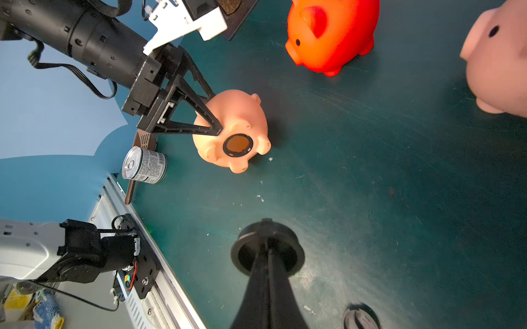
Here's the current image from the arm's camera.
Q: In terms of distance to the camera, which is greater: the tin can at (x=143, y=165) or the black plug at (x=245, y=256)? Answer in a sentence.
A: Between the tin can at (x=143, y=165) and the black plug at (x=245, y=256), the more distant from the lens is the tin can.
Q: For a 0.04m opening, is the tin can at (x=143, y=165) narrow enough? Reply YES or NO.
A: NO.
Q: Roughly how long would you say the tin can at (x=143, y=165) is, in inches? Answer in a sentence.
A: The estimate for the length of the tin can at (x=143, y=165) is 4in.
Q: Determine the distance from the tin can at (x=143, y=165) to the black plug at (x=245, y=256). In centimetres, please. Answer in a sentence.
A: Measured point to point, the tin can at (x=143, y=165) and the black plug at (x=245, y=256) are 41cm apart.
